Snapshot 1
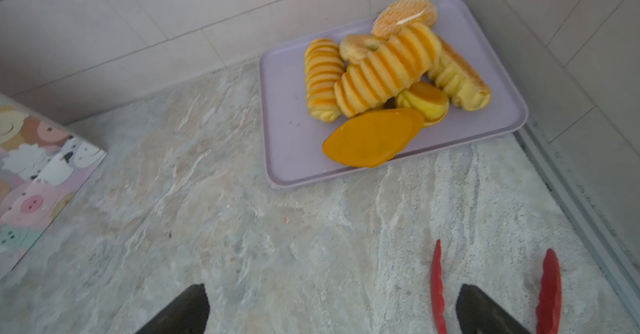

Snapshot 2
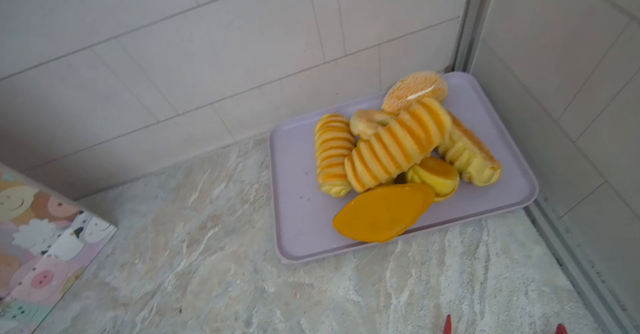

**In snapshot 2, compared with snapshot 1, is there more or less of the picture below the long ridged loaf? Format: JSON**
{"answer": "less"}

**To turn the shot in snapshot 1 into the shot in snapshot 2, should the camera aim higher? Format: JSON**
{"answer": "yes"}

